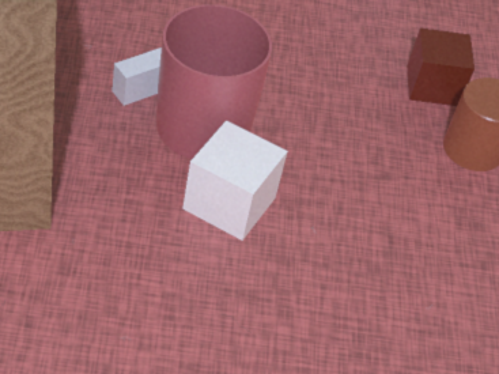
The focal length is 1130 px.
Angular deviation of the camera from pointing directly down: 43°
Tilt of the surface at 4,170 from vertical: 0°
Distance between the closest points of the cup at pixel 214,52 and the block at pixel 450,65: 9.7 cm
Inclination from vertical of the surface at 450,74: 0°
